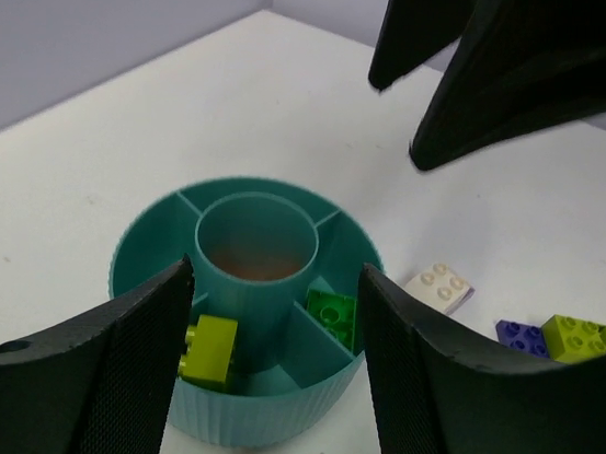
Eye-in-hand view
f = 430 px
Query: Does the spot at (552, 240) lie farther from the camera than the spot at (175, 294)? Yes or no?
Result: Yes.
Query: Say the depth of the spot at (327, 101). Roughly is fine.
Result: 559 millimetres.
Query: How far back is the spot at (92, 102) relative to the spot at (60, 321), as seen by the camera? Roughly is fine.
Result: 184 millimetres.
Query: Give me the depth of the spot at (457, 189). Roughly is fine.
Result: 470 millimetres.
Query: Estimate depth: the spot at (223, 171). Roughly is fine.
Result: 429 millimetres.
